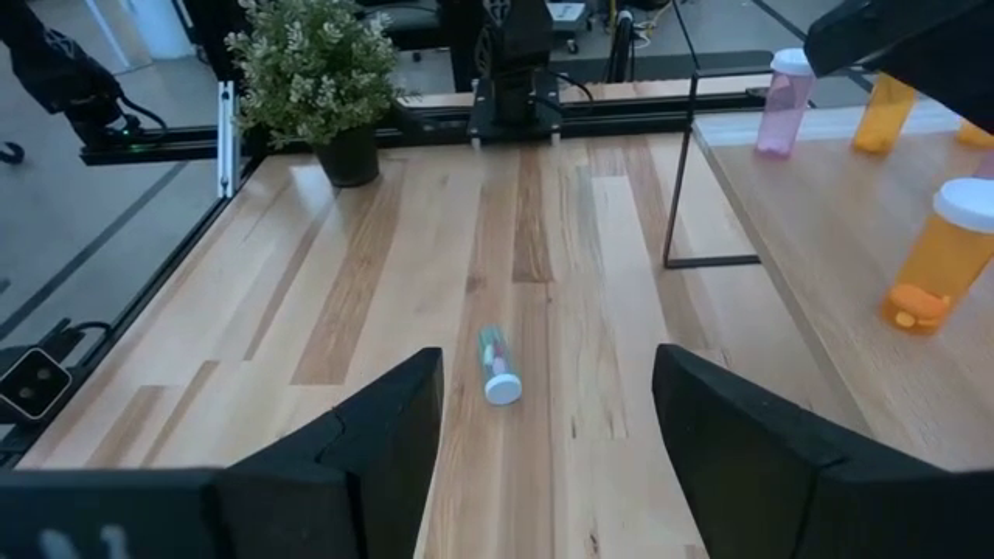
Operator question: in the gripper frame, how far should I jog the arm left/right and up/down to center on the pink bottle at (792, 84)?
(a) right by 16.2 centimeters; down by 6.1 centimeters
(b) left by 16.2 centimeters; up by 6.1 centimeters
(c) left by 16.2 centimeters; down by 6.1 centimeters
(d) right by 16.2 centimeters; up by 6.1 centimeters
(d)
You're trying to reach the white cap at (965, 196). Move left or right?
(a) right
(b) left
(a)
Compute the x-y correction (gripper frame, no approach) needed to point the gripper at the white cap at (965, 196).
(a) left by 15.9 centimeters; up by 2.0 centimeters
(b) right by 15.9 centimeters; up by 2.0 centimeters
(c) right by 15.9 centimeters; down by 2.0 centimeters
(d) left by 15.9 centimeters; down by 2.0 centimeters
(b)
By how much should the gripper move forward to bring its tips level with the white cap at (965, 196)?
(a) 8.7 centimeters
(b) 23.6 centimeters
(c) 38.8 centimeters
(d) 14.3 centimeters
(a)
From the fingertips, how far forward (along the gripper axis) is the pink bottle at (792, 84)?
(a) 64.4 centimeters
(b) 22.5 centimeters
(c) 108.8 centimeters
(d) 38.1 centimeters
(b)
